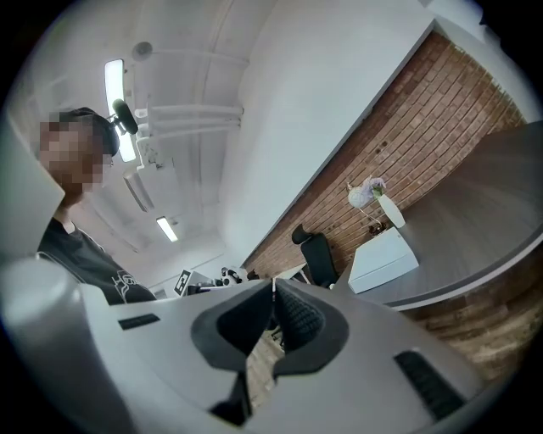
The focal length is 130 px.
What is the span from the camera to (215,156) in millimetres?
2299

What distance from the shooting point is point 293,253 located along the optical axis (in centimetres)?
191.1

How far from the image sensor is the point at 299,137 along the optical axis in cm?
106.1

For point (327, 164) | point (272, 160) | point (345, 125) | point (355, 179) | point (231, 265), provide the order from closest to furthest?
point (345, 125) < point (355, 179) < point (327, 164) < point (272, 160) < point (231, 265)

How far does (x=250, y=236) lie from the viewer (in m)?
2.565

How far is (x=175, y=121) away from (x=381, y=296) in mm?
2262

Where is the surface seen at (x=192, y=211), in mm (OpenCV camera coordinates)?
(-2217, -152, 3207)

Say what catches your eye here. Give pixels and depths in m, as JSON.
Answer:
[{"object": "folder", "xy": [383, 258], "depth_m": 0.365}]

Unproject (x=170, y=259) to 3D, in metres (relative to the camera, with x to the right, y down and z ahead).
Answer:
(-3.467, 1.458, 3.551)

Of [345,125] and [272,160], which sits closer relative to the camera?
[345,125]

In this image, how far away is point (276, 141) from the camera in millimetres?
1280

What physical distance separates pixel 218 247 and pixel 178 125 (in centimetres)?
410.7

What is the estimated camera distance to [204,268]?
3901mm

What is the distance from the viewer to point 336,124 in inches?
30.50

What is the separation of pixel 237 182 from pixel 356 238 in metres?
2.037

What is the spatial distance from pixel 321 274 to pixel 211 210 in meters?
3.522

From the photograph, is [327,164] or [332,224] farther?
[332,224]

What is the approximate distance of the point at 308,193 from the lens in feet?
4.470
